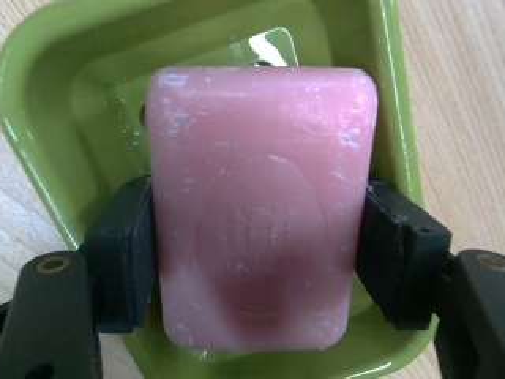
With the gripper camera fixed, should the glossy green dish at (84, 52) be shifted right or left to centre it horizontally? right
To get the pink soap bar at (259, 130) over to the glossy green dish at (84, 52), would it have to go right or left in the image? left
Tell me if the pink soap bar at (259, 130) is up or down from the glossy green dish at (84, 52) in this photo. down
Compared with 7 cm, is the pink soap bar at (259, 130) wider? no
